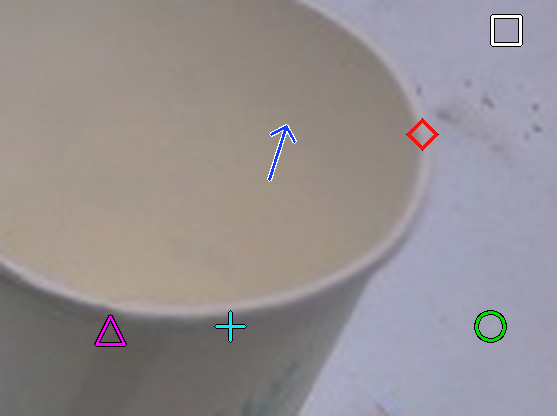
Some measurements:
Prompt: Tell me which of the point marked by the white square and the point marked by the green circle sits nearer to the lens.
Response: point marked by the green circle

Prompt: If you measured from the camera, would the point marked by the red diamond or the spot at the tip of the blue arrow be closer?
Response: point marked by the red diamond

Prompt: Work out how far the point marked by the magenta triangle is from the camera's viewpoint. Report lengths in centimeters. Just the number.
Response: 9.1

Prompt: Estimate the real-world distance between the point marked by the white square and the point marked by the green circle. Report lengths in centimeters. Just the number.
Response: 13.2

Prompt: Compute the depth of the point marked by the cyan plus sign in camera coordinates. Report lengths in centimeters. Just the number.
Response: 9.1

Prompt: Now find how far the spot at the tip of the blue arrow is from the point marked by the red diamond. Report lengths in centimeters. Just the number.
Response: 3.8

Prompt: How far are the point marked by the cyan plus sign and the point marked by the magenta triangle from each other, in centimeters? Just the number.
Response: 1.3

